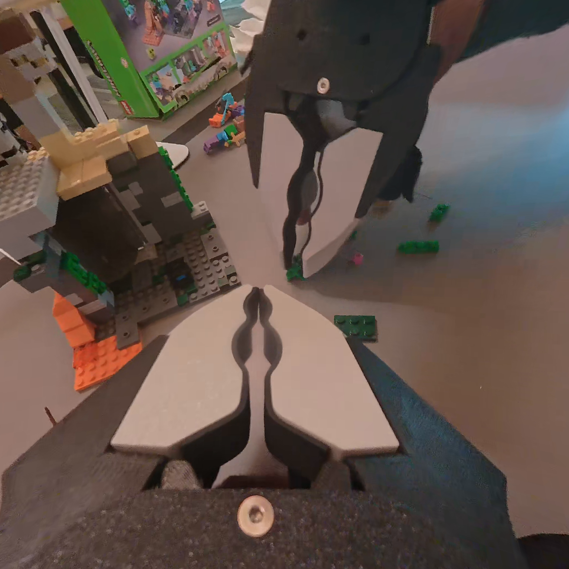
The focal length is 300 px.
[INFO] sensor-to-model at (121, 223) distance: 23.6 cm
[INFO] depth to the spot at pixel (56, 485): 4.9 cm
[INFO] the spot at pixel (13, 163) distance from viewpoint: 18.4 cm
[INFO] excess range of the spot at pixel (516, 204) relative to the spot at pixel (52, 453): 17.4 cm
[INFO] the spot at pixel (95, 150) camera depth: 19.6 cm
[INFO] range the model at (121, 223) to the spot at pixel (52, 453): 21.7 cm
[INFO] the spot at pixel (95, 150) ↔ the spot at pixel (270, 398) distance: 20.9 cm
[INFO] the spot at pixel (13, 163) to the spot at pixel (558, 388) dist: 32.8 cm
